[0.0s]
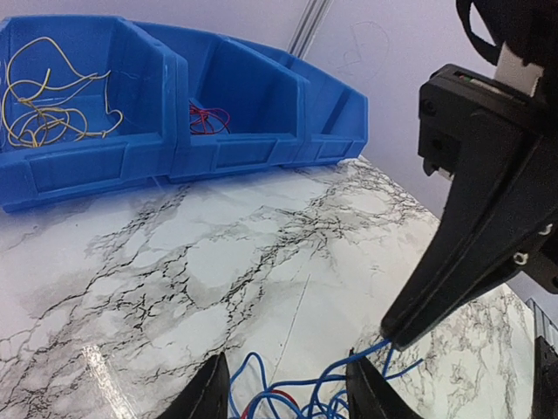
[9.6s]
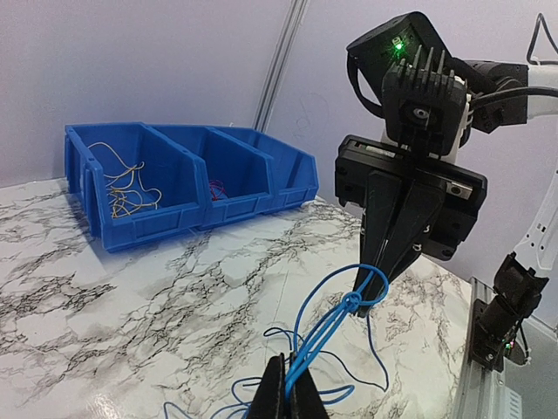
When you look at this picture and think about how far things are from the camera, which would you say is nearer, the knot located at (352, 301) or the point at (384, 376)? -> The knot located at (352, 301)
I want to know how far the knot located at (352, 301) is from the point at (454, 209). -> Around 9 cm
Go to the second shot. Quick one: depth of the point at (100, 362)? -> Around 21 cm
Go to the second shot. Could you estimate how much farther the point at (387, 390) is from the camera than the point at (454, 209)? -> Around 10 cm
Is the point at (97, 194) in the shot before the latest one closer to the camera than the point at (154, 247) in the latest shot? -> Yes
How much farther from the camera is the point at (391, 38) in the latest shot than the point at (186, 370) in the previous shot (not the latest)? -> 4 cm
